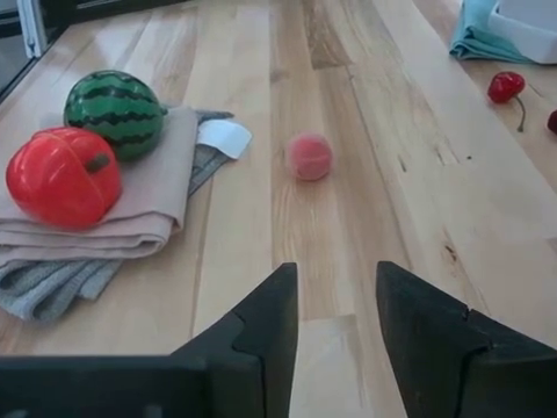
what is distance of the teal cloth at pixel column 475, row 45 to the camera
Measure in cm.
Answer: 32.3 cm.
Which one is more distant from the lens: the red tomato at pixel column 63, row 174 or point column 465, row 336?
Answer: The red tomato at pixel column 63, row 174.
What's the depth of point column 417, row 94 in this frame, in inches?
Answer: 12.3 in.
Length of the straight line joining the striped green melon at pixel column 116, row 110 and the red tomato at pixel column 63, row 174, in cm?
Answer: 5.6 cm.
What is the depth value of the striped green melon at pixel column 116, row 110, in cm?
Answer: 24.4 cm.
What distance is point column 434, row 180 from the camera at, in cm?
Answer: 24.3 cm.
